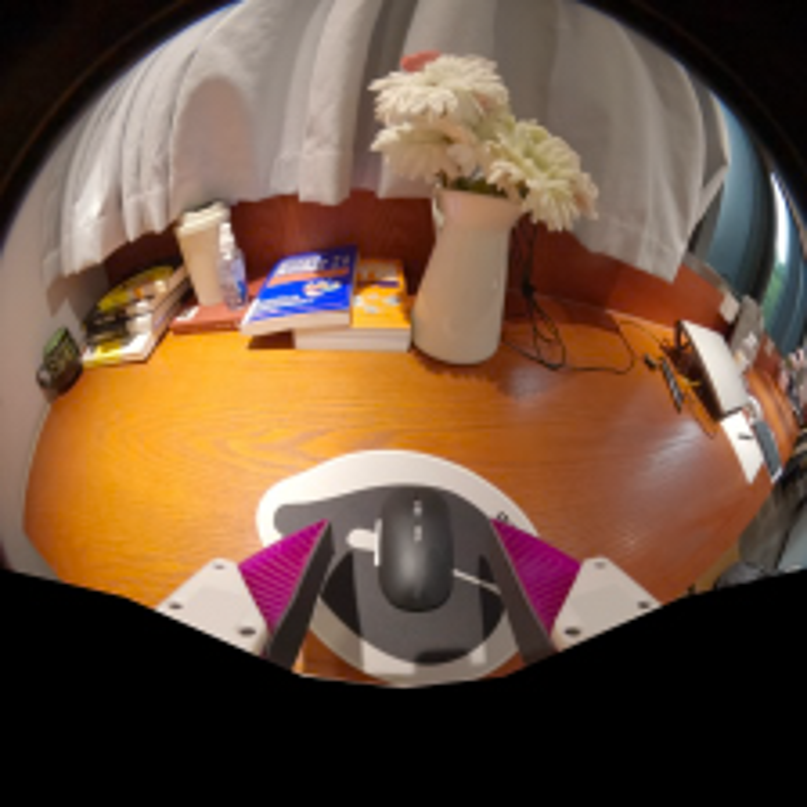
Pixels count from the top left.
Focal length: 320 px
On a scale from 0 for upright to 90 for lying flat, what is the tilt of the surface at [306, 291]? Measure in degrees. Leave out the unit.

83

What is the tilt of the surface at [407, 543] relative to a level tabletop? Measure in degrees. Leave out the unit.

9

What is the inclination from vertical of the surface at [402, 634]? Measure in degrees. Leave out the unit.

89

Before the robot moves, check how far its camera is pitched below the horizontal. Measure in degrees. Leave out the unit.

48

